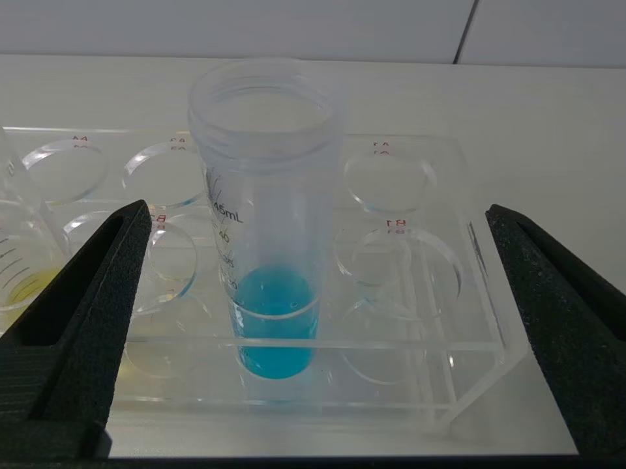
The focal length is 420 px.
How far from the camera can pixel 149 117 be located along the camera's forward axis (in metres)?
0.266

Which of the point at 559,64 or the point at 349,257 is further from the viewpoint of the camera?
the point at 559,64

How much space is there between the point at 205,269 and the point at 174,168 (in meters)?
0.075

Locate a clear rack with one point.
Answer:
(460, 364)

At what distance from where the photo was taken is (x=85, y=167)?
235 millimetres

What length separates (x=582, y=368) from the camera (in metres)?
0.080

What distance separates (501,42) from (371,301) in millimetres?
246

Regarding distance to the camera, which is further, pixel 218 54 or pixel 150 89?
pixel 218 54

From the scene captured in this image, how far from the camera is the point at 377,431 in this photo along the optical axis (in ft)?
0.531

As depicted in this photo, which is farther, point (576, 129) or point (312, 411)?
point (576, 129)

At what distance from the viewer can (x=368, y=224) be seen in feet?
0.732

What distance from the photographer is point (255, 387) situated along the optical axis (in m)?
0.166

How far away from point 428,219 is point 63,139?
0.222 metres

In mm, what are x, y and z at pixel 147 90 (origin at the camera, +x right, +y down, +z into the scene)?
(-115, -100, 284)

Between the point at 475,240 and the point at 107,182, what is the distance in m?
0.202

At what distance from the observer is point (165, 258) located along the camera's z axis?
20.0cm

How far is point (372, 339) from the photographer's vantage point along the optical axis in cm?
18.3

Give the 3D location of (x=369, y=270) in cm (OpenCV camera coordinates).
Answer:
(2.7, 1.7, 20.6)
